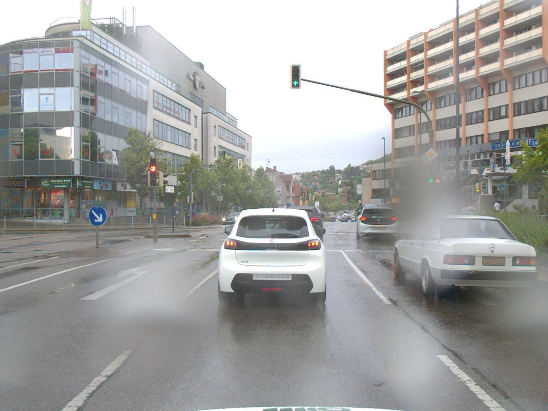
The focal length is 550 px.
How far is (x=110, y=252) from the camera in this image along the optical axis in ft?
53.7

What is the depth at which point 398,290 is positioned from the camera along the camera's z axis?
9.97 m

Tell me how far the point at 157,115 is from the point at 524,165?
5324 cm

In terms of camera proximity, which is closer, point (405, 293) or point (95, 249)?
point (405, 293)

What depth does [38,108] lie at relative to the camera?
52.0m

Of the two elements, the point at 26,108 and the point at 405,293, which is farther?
the point at 26,108

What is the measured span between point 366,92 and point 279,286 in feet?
56.5

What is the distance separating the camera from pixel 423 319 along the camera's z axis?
8.39 m

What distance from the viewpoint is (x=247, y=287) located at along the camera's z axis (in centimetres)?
790

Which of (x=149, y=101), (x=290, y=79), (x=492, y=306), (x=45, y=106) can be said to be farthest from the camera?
(x=149, y=101)

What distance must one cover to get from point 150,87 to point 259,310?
65.1 meters

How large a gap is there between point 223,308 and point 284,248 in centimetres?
125

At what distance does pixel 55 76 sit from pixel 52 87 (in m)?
1.01

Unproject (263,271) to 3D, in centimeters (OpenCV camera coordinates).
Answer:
(-14, 90, 788)

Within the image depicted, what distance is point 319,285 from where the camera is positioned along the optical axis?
7.98 m

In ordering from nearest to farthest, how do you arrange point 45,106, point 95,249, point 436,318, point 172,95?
point 436,318
point 95,249
point 45,106
point 172,95

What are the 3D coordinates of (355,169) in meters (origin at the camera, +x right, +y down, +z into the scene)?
(1.19, -0.49, 8.01)

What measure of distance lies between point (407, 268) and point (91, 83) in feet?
157

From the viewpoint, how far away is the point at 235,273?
26.0ft

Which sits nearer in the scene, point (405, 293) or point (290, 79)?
point (405, 293)

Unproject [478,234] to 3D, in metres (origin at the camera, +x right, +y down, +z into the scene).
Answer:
(3.21, 0.44, 8.69)

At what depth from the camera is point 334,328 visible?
7929 mm

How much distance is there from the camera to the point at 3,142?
62280mm
